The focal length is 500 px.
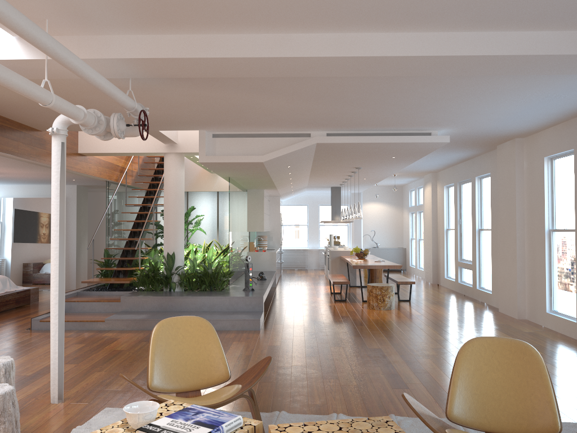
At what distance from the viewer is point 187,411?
7.16 feet

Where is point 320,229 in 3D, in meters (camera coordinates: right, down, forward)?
(1.09, 0.43, 16.80)

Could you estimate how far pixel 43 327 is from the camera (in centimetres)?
673

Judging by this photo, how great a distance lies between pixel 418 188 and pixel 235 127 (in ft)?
28.9

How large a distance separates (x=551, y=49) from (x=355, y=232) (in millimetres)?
13054

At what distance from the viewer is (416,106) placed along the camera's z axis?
5539 mm

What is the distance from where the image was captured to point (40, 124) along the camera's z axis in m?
6.45

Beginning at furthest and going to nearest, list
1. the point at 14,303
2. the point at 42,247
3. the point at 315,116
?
the point at 42,247, the point at 14,303, the point at 315,116

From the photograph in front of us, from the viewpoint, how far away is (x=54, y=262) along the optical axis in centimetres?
392

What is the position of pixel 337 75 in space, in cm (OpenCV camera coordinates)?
(41, -116, 414)

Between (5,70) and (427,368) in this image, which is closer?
(5,70)

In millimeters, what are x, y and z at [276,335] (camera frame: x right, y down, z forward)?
(-154, 1515, 6351)

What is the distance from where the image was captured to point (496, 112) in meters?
5.82

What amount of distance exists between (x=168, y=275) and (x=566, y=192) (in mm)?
5786

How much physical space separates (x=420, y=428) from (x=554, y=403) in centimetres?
104

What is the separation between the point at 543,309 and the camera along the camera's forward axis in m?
6.91

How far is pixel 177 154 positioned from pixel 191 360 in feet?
16.8

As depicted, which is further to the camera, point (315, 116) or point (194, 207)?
point (194, 207)

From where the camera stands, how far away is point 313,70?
4.00m

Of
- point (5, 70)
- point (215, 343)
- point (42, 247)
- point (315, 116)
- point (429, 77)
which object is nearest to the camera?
point (5, 70)

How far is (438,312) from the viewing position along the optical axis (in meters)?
8.10

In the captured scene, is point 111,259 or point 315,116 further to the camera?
point 111,259

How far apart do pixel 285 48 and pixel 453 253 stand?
8612 millimetres
